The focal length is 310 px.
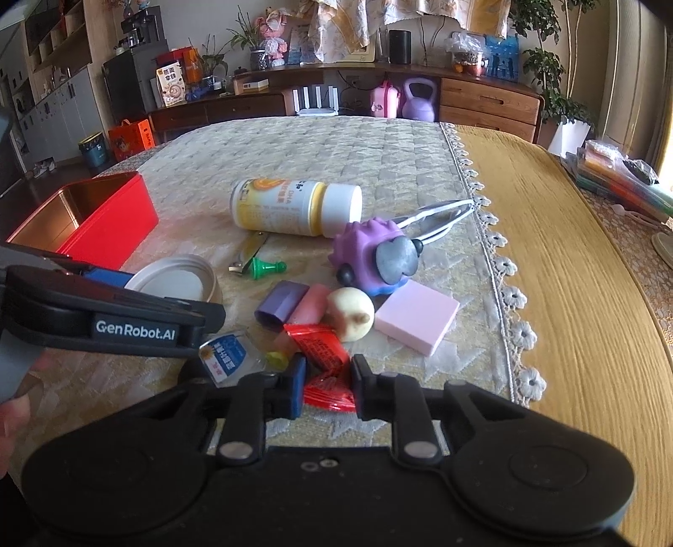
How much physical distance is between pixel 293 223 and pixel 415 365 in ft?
0.455

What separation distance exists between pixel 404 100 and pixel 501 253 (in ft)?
4.862

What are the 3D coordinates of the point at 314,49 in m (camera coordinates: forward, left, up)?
(1.411, 0.089, 1.355)

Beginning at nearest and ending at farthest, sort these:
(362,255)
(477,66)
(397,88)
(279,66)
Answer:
(362,255) < (477,66) < (397,88) < (279,66)

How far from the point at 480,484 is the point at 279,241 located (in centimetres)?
23.8

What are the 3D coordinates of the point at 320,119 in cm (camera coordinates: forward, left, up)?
(51.3, 1.7, 30.5)

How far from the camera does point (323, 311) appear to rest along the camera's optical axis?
18.8cm

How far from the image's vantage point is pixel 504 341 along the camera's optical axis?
0.175 meters

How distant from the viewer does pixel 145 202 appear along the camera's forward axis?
0.912 feet

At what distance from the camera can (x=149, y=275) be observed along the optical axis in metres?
0.200

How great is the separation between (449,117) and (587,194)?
1.206m

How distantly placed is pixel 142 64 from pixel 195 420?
256.9 cm

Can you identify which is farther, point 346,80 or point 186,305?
point 346,80

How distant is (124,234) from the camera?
0.838 feet

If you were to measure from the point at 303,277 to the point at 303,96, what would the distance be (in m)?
1.762

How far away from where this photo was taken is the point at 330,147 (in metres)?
0.409

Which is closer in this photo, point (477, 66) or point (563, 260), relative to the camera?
point (563, 260)

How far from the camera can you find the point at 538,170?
1.184 feet

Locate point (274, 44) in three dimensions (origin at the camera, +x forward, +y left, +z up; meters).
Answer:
(1.455, 0.336, 1.466)

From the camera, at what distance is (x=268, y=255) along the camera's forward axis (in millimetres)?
248

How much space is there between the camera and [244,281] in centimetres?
22.8

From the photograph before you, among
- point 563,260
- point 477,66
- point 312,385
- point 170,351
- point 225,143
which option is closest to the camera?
point 170,351

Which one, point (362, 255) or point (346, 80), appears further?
point (346, 80)
